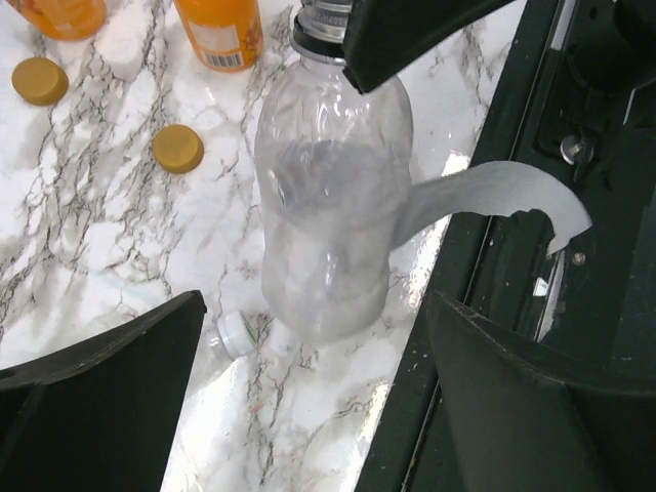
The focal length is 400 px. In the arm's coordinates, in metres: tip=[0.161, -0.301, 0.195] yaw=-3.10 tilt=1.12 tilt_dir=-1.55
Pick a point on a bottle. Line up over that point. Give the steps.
Bottle: at (223, 28)
Spot straight below the gripper: (313, 304)
Gap right in the image ≈ -0.069 m
Gap up in the image ≈ 0.220 m
Image right, in the arm's axes = (cos(yaw), sin(yaw)) = (cos(-3.10), sin(-3.10)) = (-0.999, -0.042)
Image up, in the arm's axes = (-sin(yaw), cos(yaw)) = (0.042, -0.999)
Move = gap right · image right + gap up · image up = -0.069 · (-0.999, -0.042) + 0.220 · (0.042, -0.999) = (0.078, -0.217) m
Target = tip + move = (0.161, -0.301) + (0.078, -0.217) = (0.239, -0.518) m
Length of the move = √(0.078² + (-0.217)²) = 0.231 m
Lined up before moving (within 0.02 m)? 0.231 ≥ 0.02, so no
